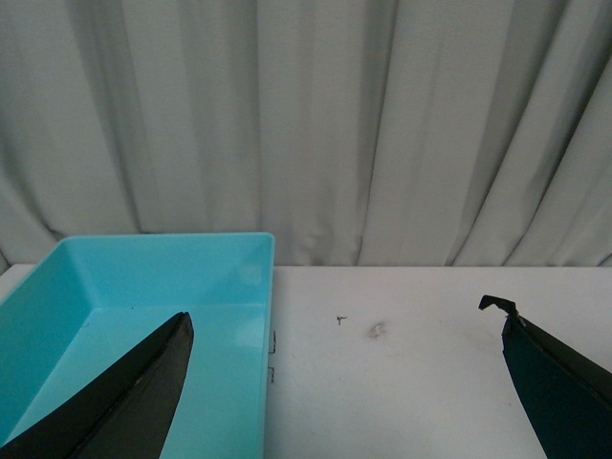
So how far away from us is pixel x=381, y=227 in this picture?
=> 508 millimetres
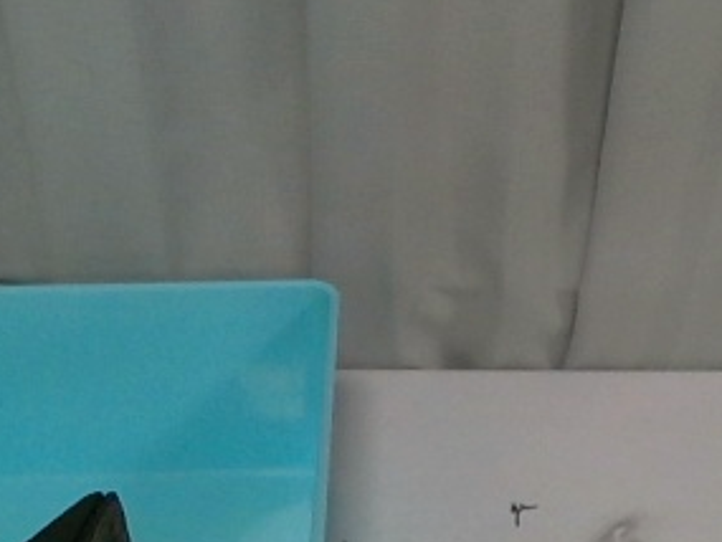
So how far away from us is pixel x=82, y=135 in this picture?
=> 462 millimetres
